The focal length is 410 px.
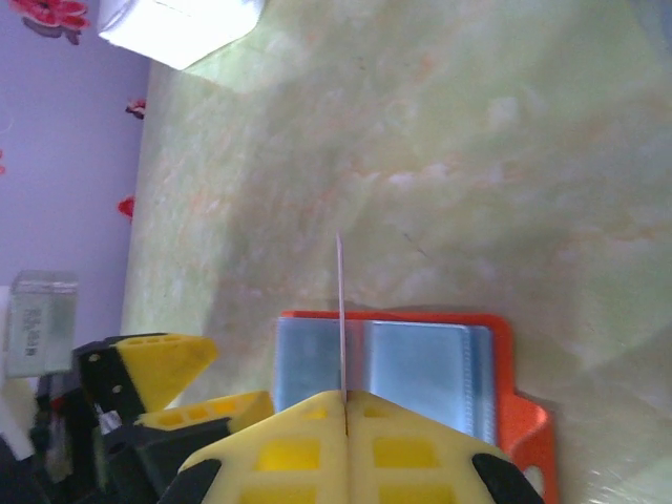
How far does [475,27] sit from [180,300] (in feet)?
1.214

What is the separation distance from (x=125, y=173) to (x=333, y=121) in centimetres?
57.0

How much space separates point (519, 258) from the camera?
0.160 m

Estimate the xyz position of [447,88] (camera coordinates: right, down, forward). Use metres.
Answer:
(0.052, -0.079, 0.195)

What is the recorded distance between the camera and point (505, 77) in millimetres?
172

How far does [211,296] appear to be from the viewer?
14.66 inches

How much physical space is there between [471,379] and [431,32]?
0.169 meters

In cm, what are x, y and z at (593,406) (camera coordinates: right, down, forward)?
(8.5, 5.1, 13.5)

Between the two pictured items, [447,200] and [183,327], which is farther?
[183,327]

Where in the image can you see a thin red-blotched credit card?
(341,315)

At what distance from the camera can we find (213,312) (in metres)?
0.365

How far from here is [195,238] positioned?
1.367 ft

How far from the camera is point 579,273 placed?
143mm

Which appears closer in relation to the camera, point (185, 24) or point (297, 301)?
point (297, 301)

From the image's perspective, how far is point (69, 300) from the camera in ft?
0.597

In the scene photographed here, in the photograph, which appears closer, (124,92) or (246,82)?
(246,82)

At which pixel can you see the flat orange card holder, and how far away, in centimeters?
[502,348], 15.9 centimeters

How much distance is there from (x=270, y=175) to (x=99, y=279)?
1.652 ft

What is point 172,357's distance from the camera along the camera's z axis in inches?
10.94
